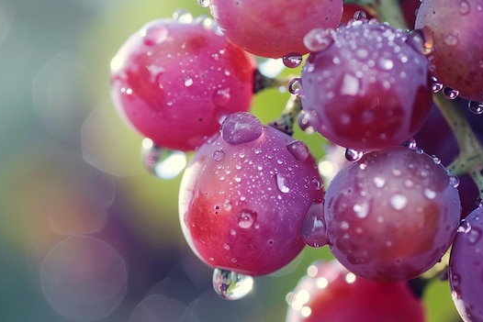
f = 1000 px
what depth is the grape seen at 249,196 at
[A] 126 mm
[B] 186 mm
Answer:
[A] 126 mm
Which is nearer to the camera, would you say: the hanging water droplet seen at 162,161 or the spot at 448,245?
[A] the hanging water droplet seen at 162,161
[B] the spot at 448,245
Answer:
[B] the spot at 448,245
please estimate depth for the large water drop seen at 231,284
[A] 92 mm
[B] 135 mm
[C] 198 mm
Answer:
[B] 135 mm
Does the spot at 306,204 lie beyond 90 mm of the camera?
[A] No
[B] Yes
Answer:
[B] Yes
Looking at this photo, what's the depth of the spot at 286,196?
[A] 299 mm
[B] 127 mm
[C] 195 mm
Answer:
[B] 127 mm
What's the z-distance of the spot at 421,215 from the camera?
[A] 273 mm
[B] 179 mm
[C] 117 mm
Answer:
[C] 117 mm
